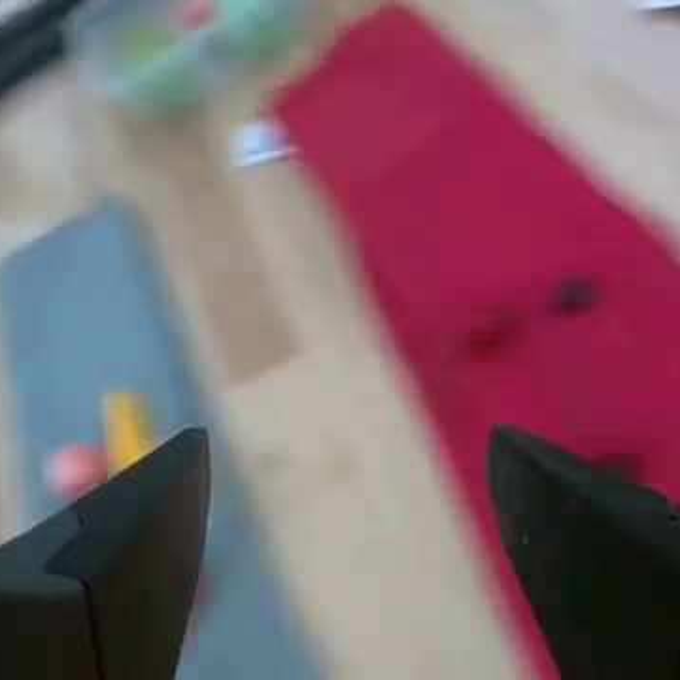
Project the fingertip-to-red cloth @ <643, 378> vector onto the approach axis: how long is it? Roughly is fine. 13 centimeters.
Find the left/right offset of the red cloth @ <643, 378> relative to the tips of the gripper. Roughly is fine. Right: 13 centimeters.
